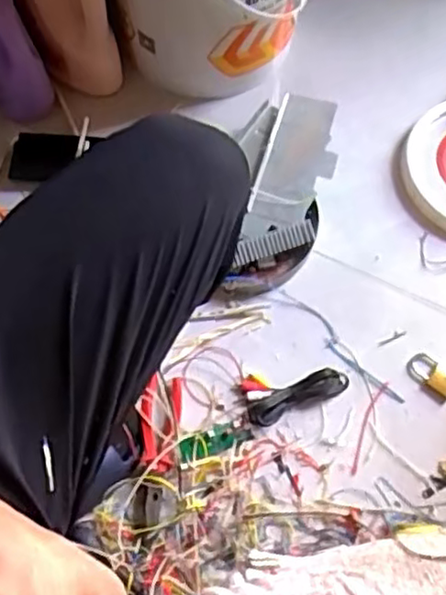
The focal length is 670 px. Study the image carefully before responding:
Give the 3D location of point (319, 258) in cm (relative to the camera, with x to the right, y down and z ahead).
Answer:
(12.2, -5.2, 86.5)

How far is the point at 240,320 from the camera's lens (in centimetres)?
84.8

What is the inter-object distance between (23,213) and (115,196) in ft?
0.24

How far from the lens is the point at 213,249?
0.50 meters

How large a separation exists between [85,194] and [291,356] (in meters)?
0.44

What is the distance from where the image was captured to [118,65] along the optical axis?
3.063 feet

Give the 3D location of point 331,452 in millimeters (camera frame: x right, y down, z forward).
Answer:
(121, 172, 790)

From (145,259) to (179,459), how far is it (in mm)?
389

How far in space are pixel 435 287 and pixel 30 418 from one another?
0.59m

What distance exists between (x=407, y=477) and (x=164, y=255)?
18.40 inches

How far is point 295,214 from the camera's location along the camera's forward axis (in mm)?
873

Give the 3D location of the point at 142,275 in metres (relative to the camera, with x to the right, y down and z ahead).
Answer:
(-0.054, -0.015, 0.445)

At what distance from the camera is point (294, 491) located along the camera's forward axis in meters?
0.78

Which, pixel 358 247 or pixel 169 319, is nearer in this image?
pixel 169 319

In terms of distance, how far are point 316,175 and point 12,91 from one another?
0.45 meters

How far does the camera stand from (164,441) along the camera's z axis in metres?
0.77

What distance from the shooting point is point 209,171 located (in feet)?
1.61

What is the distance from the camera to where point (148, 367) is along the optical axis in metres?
0.49

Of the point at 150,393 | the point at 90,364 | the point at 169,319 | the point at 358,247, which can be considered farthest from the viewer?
the point at 358,247

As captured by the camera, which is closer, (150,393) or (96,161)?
(96,161)

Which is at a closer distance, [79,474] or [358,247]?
[79,474]

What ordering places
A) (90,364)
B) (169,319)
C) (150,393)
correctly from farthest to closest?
(150,393) > (169,319) > (90,364)

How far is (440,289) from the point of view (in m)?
0.87
